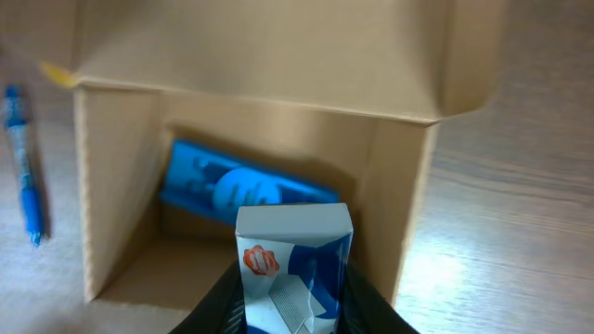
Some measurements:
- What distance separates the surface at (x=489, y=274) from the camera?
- 29.5 cm
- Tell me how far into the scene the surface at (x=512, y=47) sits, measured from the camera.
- 24.5 cm
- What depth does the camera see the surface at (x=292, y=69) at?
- 15.7 cm
